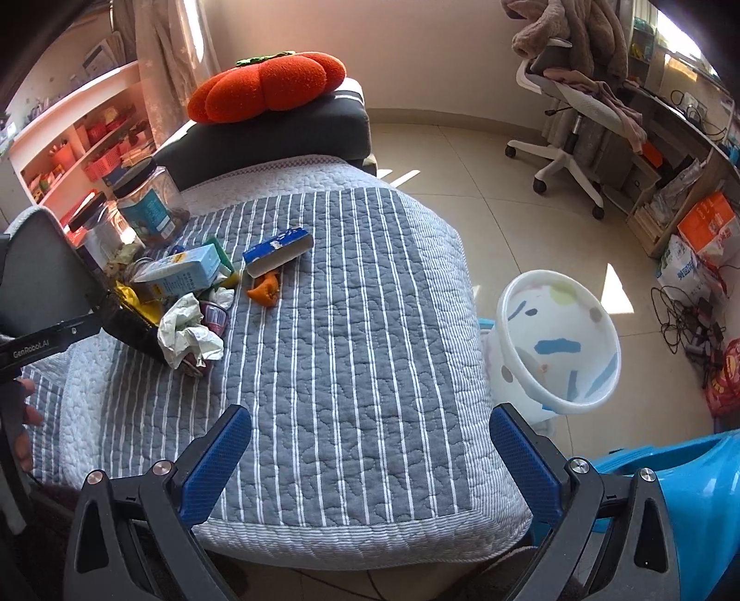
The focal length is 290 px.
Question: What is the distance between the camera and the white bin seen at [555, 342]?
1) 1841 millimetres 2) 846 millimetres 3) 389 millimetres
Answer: 3)

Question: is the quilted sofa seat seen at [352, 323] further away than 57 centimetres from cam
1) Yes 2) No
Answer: 2)

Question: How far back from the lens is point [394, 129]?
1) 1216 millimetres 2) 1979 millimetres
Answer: 1)

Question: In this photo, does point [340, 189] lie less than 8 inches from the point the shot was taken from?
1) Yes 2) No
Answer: 2)

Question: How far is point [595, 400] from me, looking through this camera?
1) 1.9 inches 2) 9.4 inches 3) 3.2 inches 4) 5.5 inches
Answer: 2)

